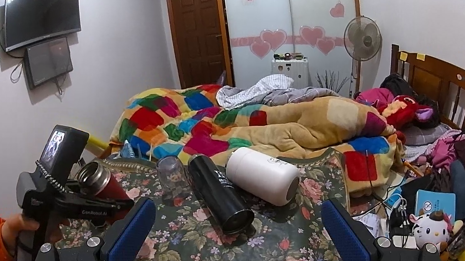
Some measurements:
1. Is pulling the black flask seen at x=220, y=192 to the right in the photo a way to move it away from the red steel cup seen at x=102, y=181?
yes
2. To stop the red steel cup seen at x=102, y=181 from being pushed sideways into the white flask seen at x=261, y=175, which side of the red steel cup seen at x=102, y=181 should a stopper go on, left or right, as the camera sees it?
right
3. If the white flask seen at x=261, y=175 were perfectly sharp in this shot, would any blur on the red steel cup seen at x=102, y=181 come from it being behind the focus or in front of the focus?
in front of the focus
